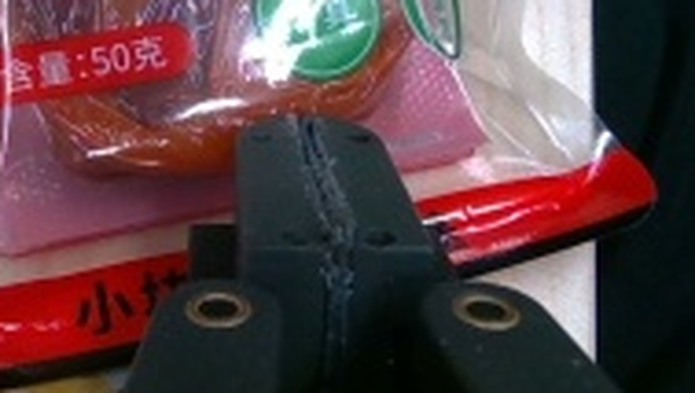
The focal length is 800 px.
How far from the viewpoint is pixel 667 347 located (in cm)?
19.9

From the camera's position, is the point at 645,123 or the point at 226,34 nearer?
the point at 226,34

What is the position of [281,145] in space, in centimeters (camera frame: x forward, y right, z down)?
(8.9, -0.8, -0.6)

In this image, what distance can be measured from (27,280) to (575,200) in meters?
0.08

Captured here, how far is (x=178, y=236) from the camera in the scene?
9.3 cm

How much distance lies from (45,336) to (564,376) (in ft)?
0.17

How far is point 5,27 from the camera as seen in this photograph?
0.09 metres

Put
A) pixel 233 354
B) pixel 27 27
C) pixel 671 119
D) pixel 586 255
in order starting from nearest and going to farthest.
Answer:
1. pixel 233 354
2. pixel 27 27
3. pixel 586 255
4. pixel 671 119

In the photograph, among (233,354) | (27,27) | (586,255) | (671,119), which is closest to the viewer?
(233,354)

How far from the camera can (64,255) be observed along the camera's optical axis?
0.09m

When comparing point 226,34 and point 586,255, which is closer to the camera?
point 226,34

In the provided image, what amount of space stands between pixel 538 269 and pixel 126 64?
2.74 inches

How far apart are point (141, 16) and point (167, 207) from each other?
0.02m

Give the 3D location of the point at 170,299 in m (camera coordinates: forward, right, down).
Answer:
(0.068, -0.015, 0.009)

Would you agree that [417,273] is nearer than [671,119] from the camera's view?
Yes

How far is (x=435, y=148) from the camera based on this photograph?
4.19 inches

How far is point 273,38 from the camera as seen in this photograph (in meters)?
0.09

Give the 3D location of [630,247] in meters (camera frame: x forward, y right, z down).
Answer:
(0.207, 0.067, 0.012)

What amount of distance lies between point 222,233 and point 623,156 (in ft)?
0.23

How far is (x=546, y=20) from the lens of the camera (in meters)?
0.14

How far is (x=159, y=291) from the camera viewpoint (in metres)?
0.09

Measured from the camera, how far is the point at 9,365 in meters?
0.08

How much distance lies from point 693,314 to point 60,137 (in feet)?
0.54
